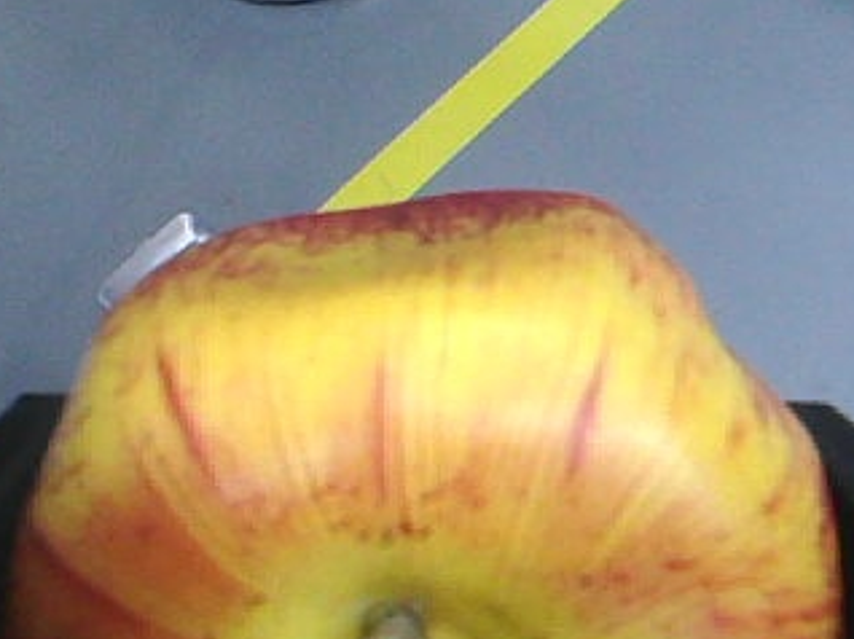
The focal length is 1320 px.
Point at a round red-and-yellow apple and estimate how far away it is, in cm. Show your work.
Pixel: (425, 543)
Opposite edges: (25, 520), (831, 520)
Size in the image = 831 - 25 = 806 px
Real size ≈ 5.9 cm
Distance = focal length * real size / size in the image = 1320 * 5.9 / 806 = 9.7 cm
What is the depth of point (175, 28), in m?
1.351
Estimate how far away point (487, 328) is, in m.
0.095
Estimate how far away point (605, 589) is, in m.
0.092
